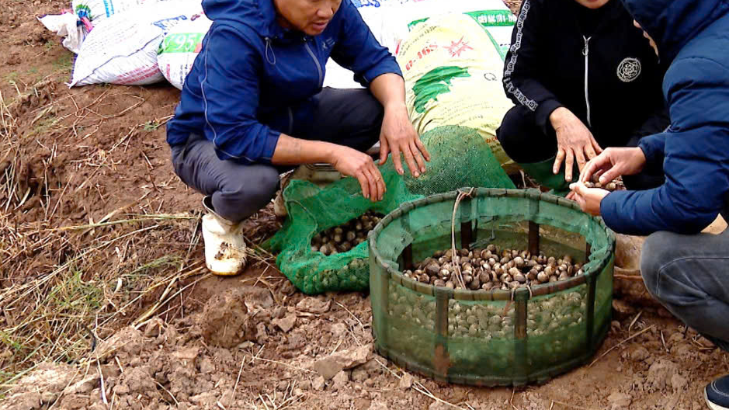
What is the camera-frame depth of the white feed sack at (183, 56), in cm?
381.2
